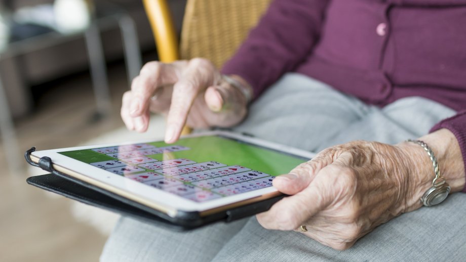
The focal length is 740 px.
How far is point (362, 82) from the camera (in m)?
0.907
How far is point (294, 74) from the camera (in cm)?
97.1
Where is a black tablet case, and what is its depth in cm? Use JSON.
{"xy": [131, 206], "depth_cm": 62.3}
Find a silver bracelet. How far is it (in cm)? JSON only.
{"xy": [437, 181], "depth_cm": 74.0}
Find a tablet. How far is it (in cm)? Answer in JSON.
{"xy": [182, 171], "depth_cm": 69.4}
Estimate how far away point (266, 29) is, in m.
1.002
